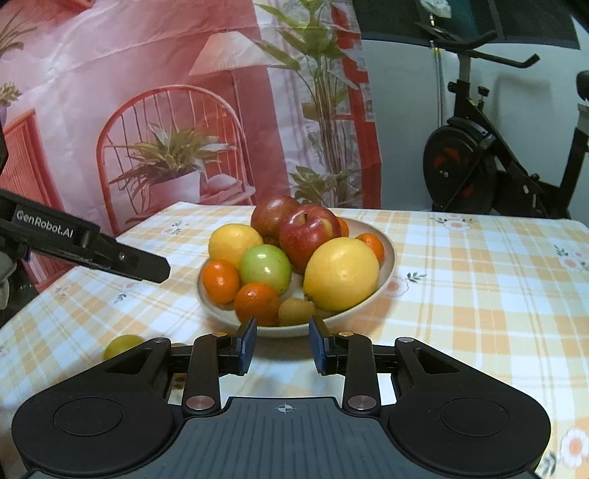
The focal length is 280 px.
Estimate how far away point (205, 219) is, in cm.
50.0
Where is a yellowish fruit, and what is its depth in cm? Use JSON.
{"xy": [342, 268], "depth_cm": 19.5}
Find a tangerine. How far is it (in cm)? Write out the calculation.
Pixel: (219, 275)
Endpoints: (216, 259), (226, 303)
Size in the image = sqrt((226 - 216)**2 + (303 - 259)**2) = 45 px
Physical size ~ 4.2 cm
Distance from the camera = focal length * physical size / size in the image = 280 * 4.2 / 45 = 26.1 cm
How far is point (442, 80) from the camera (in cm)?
110.9
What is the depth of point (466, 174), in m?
0.955
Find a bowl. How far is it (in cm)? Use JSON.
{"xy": [264, 331], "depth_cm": 18.7}
